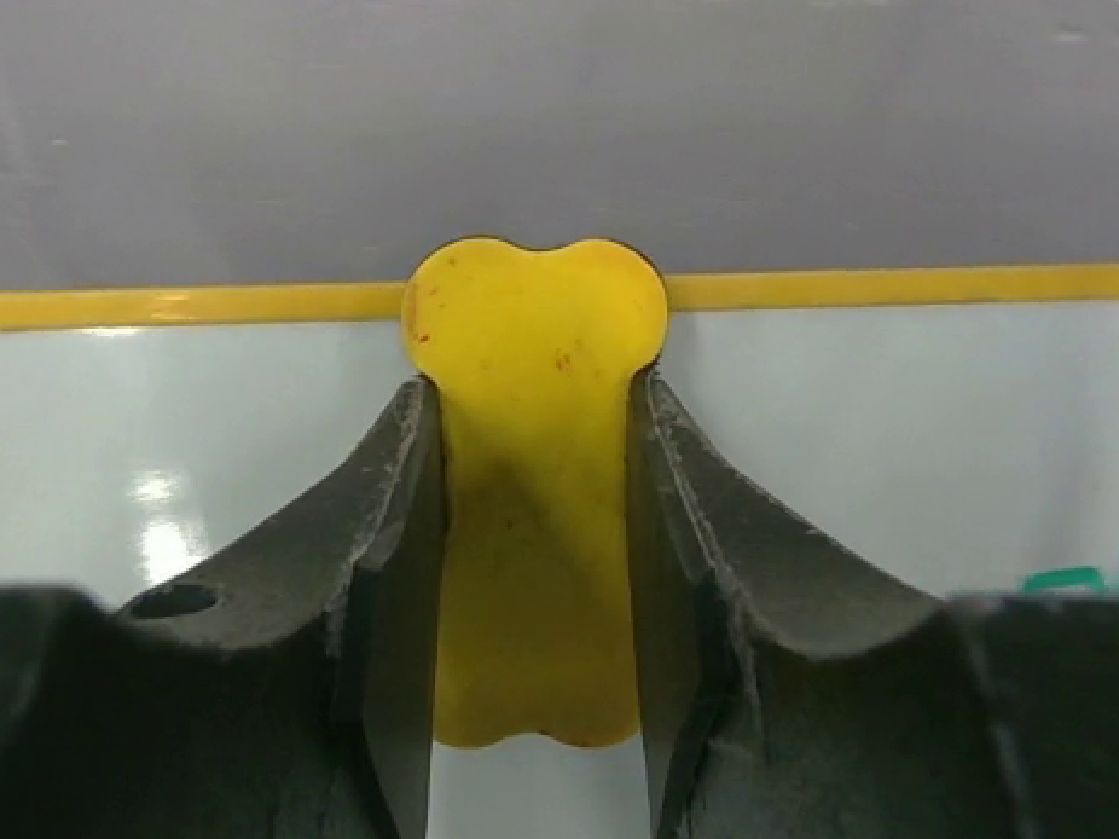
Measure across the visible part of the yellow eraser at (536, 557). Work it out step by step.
Physical span ≈ 7.0 cm
Edges: (536, 252), (536, 733)
Apparent span = 733 − 252 = 481 px
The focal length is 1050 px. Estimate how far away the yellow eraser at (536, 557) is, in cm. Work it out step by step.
Distance from the camera = focal length × physical span ÷ apparent span = 1050 × 7.0 ÷ 481 = 15.3 cm
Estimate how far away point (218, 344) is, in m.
0.156
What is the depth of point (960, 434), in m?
0.164
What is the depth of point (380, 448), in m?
0.113
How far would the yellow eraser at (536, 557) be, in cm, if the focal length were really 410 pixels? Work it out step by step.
Distance from the camera = focal length × physical span ÷ apparent span = 410 × 7.0 ÷ 481 = 6.0 cm
